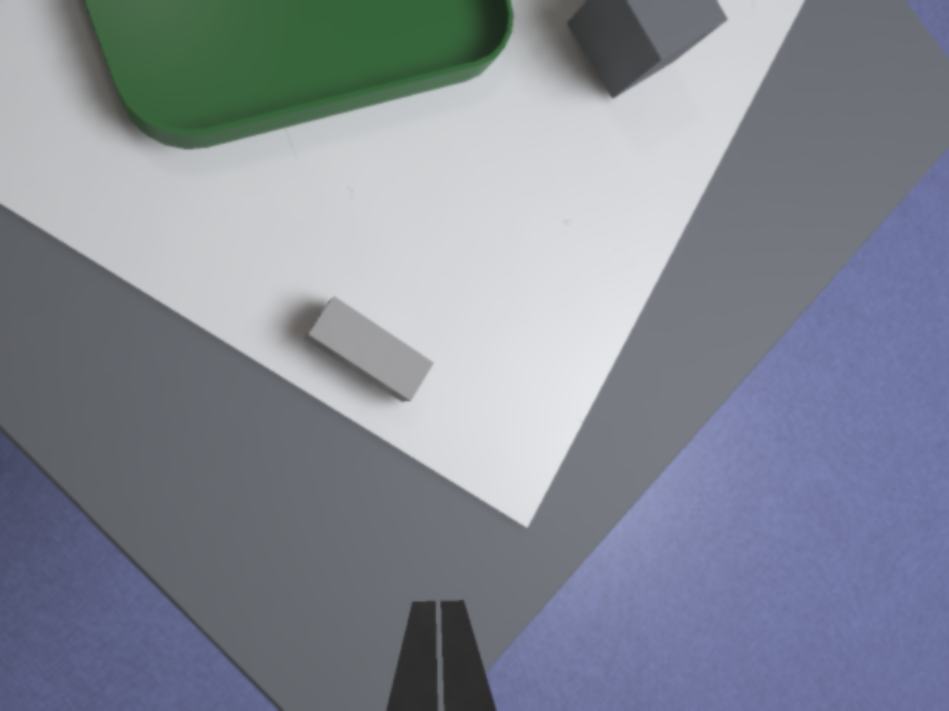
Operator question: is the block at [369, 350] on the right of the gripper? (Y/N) N
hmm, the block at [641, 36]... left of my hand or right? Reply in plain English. The lateral correction needed for the block at [641, 36] is to the right.
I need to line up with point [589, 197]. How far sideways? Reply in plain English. The sideways correction needed to align the end effector with point [589, 197] is 3.3 inches to the right.
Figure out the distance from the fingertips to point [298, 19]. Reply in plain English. From the end effector fingertips to point [298, 19] it is 12.0 inches.
